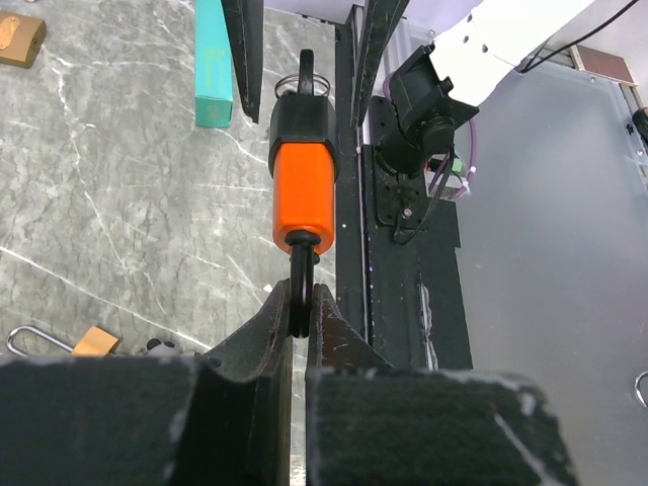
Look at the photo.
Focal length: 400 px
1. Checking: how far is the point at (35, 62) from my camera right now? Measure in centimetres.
44.0 centimetres.
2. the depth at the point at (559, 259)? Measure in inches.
20.9 inches.
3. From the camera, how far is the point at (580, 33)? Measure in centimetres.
72.2 centimetres.
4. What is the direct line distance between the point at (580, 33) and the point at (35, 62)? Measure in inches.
34.1 inches.
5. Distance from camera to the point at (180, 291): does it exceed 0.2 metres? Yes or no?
Yes.
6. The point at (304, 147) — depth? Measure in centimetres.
11.8 centimetres.
